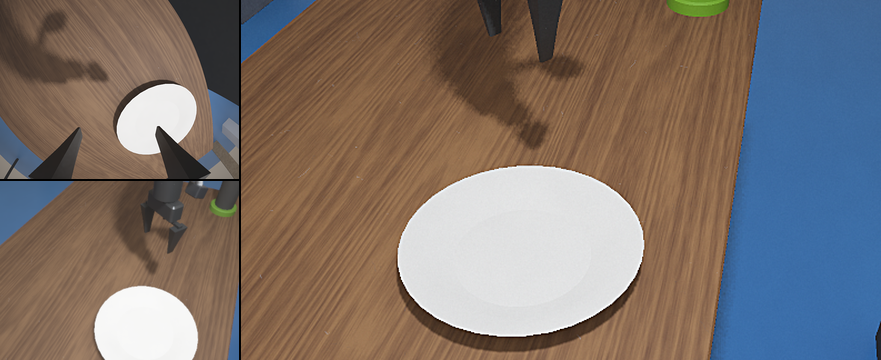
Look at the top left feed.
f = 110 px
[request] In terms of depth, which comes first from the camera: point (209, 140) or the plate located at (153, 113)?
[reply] plate located at (153, 113)
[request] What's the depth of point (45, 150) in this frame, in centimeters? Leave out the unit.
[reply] 29.9
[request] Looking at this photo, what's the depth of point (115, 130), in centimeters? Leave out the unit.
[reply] 27.5
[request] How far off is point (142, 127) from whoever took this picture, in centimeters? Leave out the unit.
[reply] 27.2
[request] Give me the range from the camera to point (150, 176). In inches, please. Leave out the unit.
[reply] 15.2
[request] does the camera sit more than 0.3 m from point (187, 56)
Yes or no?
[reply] No.
